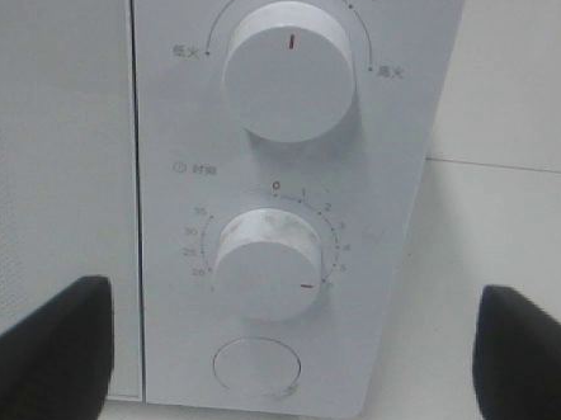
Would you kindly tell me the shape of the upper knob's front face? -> The upper knob's front face is round.
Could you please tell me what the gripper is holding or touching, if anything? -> The gripper does not appear to be holding or touching anything.
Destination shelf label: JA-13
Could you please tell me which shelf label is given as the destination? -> The destination shelf label is JA-13.
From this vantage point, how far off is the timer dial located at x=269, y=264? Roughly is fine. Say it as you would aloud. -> Twenty centimetres
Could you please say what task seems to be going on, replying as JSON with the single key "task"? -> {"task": "approaching an appliance's control panel, possibly to operate it"}
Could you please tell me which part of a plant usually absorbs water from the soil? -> The roots
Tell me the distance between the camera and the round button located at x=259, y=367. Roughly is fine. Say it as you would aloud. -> Twenty-five centimetres
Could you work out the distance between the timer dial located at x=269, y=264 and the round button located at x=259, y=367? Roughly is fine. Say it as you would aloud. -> Seven centimetres
